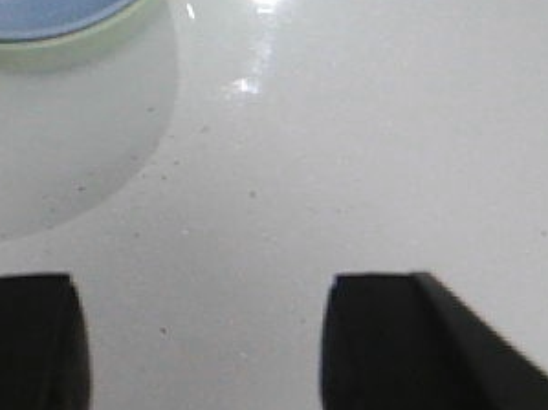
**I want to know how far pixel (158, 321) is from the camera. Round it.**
About 13 inches.

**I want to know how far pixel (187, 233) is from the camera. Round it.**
About 13 inches.

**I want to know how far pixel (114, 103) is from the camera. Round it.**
About 14 inches.

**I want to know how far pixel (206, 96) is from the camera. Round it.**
About 14 inches.

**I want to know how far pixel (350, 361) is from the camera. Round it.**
About 4 inches.

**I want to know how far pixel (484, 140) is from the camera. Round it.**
About 14 inches.

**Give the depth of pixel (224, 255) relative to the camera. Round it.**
That's 13 inches.

